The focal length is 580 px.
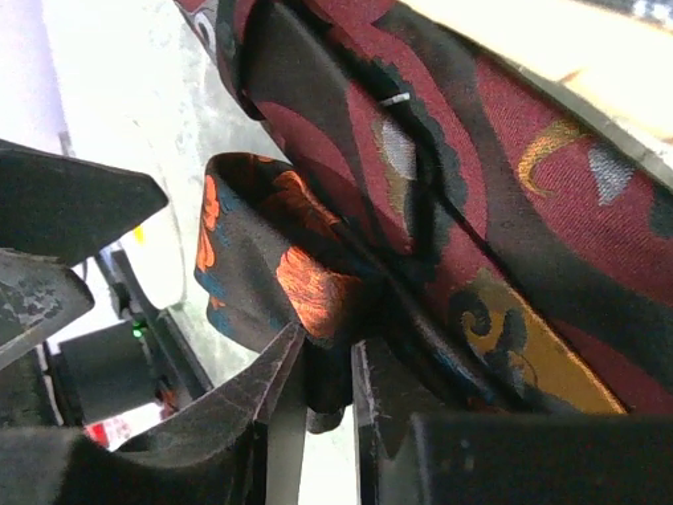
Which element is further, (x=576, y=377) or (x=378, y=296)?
(x=378, y=296)

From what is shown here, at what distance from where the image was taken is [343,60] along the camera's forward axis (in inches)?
5.22

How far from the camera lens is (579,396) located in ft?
0.334

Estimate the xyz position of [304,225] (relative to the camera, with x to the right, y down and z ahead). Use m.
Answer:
(-0.008, -0.007, 0.148)

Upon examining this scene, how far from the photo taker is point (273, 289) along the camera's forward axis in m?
0.144

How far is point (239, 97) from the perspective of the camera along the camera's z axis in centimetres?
16.2

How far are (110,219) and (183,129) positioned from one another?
8.2 cm

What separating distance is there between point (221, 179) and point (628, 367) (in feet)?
0.348

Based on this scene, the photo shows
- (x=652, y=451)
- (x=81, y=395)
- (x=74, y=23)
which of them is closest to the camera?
(x=652, y=451)

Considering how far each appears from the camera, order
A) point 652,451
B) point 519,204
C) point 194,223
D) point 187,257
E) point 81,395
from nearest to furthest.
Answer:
point 652,451 → point 519,204 → point 194,223 → point 187,257 → point 81,395

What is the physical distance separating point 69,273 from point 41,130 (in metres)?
0.510

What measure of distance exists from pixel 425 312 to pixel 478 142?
4.2 centimetres

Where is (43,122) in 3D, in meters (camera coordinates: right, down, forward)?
(-0.288, -0.127, 0.573)

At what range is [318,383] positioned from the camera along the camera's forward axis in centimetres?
13.1

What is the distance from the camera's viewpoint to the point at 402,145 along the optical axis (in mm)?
120

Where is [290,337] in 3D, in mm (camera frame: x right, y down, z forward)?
(-10, 19, 128)

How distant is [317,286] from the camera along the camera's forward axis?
0.128 m

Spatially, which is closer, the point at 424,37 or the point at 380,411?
the point at 380,411

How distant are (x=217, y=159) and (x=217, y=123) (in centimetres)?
7.7

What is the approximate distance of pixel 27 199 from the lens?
7.82 inches

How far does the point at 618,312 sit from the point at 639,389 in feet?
0.044

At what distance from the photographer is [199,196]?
277 mm
